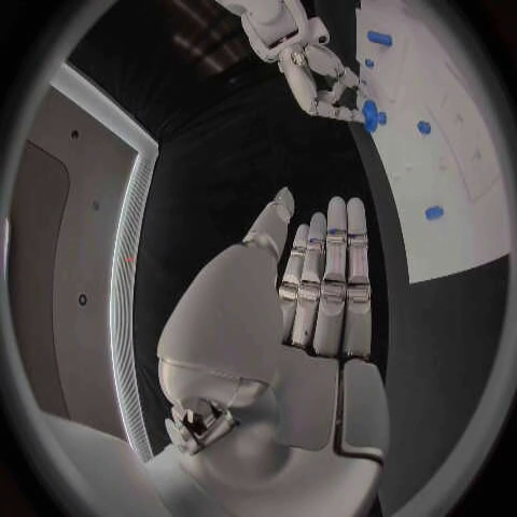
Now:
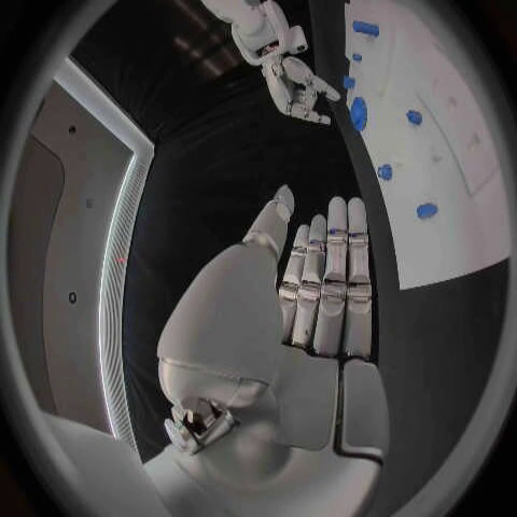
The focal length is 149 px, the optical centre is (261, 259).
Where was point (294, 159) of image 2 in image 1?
[301, 155]
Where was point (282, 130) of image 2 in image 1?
[288, 126]
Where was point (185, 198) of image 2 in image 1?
[193, 196]
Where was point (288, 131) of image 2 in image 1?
[294, 127]
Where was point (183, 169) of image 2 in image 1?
[189, 167]
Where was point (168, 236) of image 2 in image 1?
[177, 234]
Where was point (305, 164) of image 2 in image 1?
[312, 159]
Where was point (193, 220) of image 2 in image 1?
[202, 217]
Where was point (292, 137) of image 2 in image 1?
[298, 132]
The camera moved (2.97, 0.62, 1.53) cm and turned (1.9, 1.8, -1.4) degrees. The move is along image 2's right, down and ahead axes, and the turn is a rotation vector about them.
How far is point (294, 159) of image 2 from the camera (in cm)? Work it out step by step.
Match in image 1: (301, 155)
Lens distortion: too large to triangulate
Estimated depth ≈ 76.3 cm
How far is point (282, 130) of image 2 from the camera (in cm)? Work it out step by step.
Match in image 1: (288, 126)
Lens distortion: too large to triangulate
Estimated depth ≈ 84.4 cm
